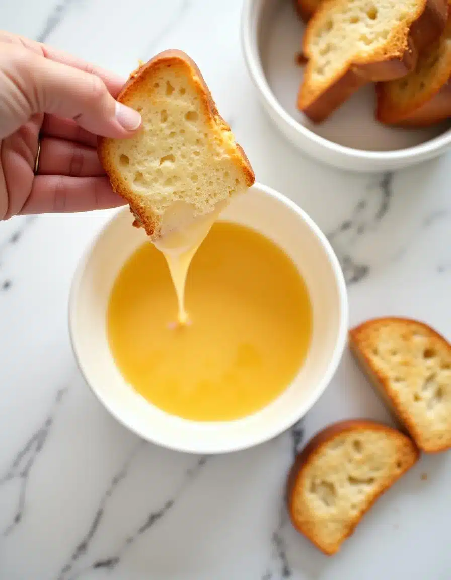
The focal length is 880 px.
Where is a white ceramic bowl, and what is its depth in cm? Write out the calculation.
Position in the image: (225, 432)
Endpoints: (79, 365), (345, 289)
Span in the image = √((345 − 79)² + (365 − 289)²) = 277 px
Physical span ≈ 14.4 cm
Distance = focal length × physical span / span in the image = 880 × 14.4 / 277 = 45.7 cm
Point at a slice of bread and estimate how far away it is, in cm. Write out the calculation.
Position in the image: (174, 146)
Endpoints: (164, 52), (176, 226)
Span in the image = √((176 − 164)² + (226 − 52)²) = 174 px
Physical span ≈ 8.1 cm
Distance = focal length × physical span / span in the image = 880 × 8.1 / 174 = 41.0 cm
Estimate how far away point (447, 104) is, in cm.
46.0
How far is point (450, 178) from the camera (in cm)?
49.4
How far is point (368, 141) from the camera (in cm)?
48.3
